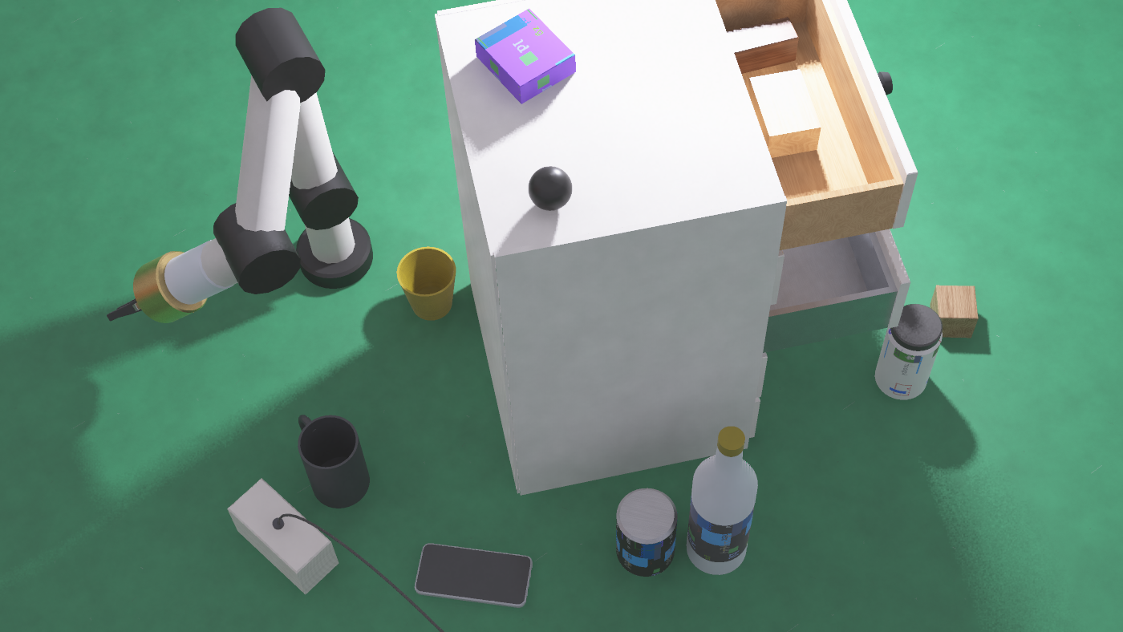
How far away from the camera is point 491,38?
174.7 centimetres

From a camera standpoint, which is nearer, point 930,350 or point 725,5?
point 725,5

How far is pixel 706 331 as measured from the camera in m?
1.85

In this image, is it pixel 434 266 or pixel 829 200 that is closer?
pixel 829 200

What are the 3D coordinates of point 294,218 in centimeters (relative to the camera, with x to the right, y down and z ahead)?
(-38.5, -14.1, 234.7)

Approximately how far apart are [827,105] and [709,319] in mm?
282

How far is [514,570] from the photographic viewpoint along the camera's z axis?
2.05m

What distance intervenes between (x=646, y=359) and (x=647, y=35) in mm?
370

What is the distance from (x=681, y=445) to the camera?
2087mm

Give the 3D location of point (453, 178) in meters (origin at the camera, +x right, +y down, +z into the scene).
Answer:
(-0.158, -0.201, 2.378)

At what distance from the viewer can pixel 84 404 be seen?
2195 millimetres

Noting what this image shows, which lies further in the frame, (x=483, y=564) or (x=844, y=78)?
(x=483, y=564)

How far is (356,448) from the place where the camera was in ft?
6.63

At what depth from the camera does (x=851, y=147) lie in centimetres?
182.9

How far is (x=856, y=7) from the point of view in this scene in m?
2.53

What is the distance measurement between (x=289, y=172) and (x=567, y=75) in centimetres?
40.4

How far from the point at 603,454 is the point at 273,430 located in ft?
1.48
